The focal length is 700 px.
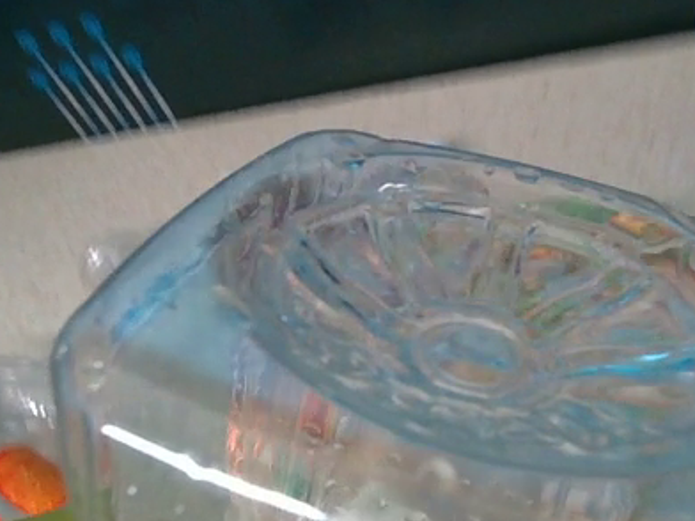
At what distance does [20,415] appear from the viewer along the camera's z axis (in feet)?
1.548

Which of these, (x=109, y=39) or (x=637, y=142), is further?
(x=109, y=39)

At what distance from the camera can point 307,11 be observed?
59.7 cm

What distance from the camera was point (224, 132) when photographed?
0.685 m

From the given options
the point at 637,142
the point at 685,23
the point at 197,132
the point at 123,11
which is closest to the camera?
the point at 637,142

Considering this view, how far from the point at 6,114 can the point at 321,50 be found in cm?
35.8

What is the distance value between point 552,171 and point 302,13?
25.5cm

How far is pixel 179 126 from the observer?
2.344ft

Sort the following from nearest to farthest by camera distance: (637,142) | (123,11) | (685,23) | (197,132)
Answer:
(637,142)
(685,23)
(123,11)
(197,132)

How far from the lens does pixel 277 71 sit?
0.652m

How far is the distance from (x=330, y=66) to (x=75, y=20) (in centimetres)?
23.5

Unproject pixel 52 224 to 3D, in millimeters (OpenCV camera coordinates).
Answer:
(-288, -36, 687)

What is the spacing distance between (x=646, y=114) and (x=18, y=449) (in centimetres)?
51.2

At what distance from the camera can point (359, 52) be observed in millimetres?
623

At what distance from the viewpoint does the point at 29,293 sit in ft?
2.090

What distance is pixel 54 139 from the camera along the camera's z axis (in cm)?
76.0

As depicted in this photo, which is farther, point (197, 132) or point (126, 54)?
point (197, 132)

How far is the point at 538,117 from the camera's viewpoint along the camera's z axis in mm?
559

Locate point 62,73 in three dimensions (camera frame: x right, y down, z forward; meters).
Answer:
(-0.279, -0.184, 0.685)

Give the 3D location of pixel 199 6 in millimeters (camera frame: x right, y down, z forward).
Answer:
(-129, -223, 607)

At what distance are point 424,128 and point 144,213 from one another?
0.885 feet

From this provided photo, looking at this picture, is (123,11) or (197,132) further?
(197,132)

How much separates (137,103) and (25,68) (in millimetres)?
110
